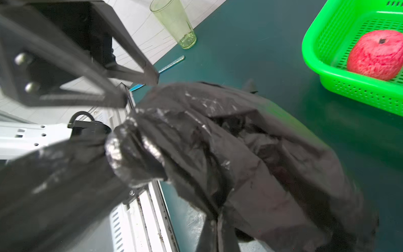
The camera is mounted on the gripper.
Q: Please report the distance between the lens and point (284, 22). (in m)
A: 0.442 metres.
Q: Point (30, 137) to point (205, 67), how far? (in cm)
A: 40.2 centimetres.
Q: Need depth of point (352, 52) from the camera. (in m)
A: 0.279 metres.
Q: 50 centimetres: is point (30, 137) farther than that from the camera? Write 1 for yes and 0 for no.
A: 0
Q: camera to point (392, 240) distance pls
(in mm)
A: 211 millimetres.
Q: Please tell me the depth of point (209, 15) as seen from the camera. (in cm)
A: 60.3 centimetres.
